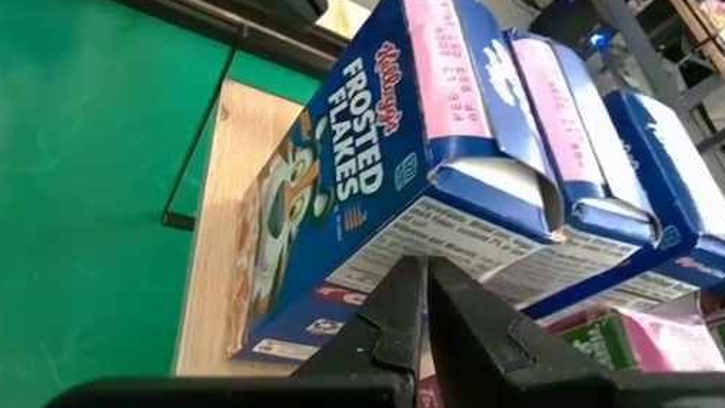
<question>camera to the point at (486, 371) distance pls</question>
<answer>6 cm</answer>
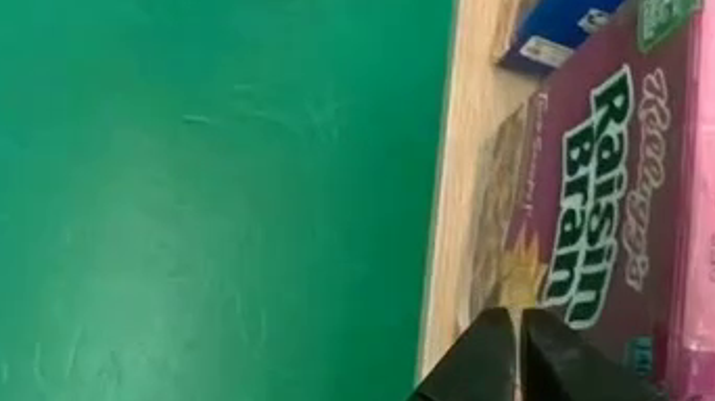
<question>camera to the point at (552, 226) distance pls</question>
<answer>13 cm</answer>
